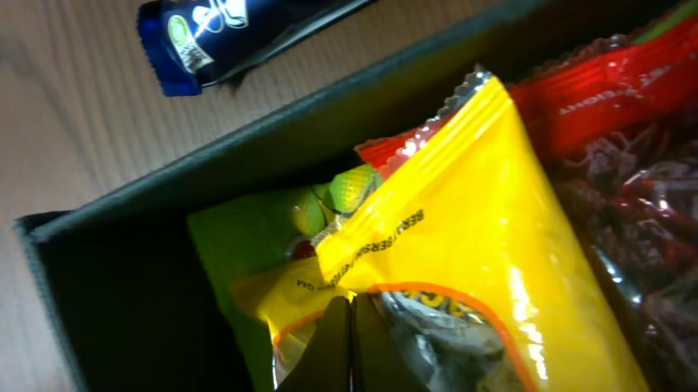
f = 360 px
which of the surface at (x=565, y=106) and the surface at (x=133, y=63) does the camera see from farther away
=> The surface at (x=133, y=63).
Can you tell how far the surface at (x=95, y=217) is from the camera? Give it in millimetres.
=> 71 mm.
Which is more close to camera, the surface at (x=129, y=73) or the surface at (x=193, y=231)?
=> The surface at (x=193, y=231).
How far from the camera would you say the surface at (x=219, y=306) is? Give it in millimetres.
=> 112 mm.
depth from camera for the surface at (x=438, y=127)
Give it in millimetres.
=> 67 mm.
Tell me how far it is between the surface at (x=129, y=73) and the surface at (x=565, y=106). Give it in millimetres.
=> 171 mm.
